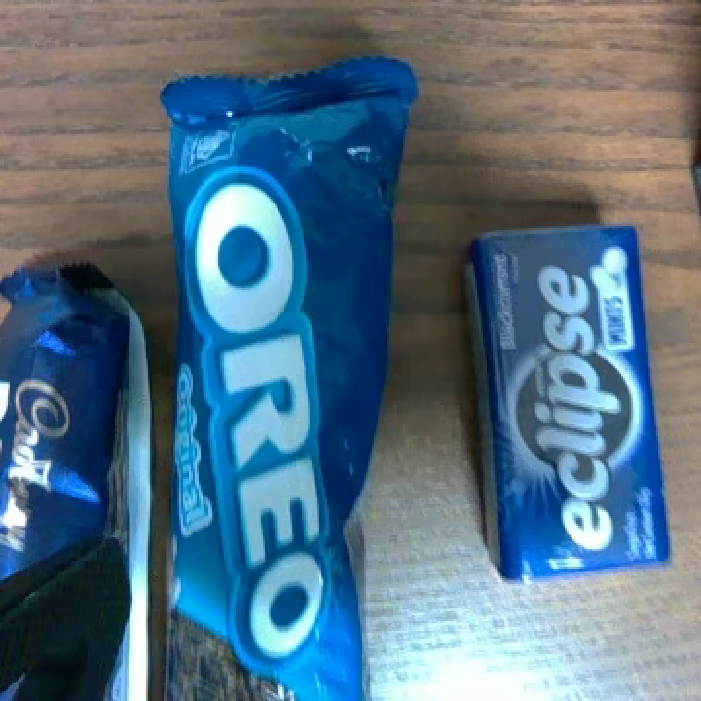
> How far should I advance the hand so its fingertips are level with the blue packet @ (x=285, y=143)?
The blue packet @ (x=285, y=143): 0.058 metres.
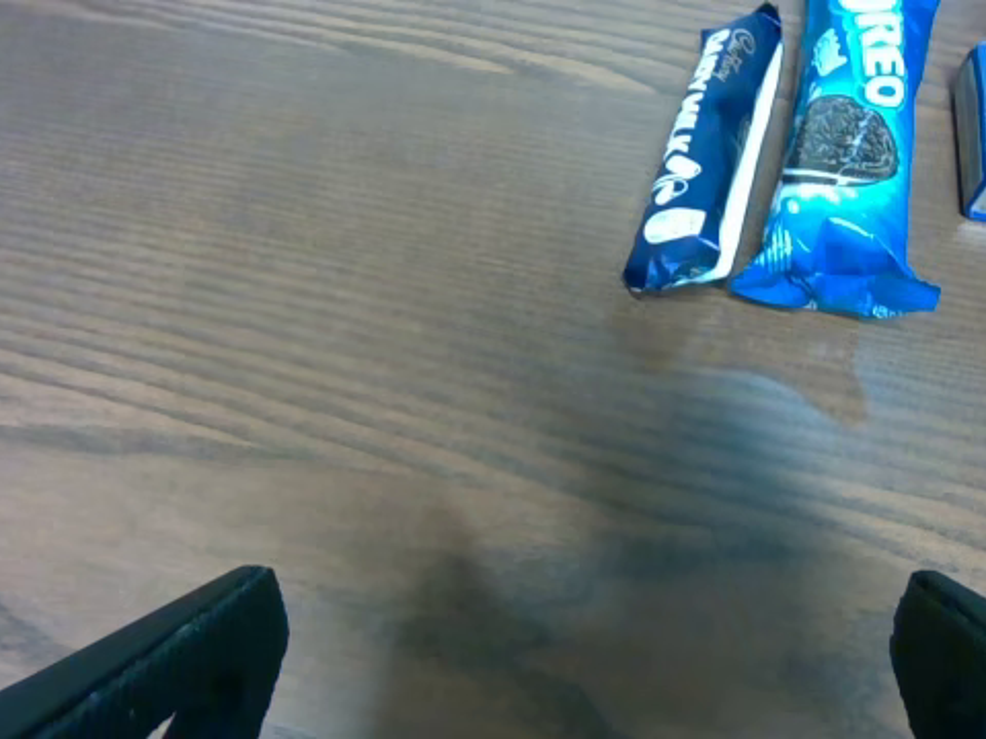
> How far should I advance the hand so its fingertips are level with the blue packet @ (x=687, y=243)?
The blue packet @ (x=687, y=243): 0.133 metres.
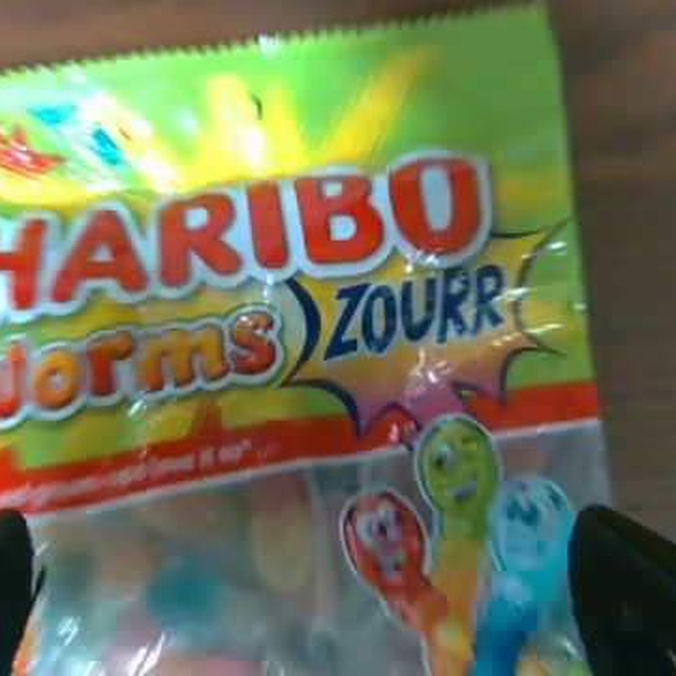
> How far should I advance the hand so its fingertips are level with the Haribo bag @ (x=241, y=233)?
The Haribo bag @ (x=241, y=233): 0.045 metres.
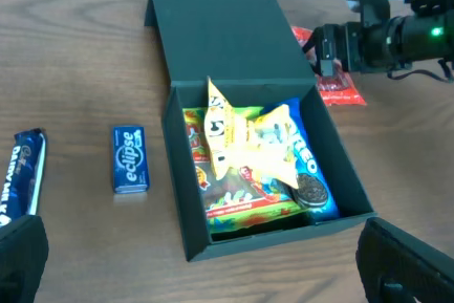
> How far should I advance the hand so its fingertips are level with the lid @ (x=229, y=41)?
The lid @ (x=229, y=41): 0.379 metres.
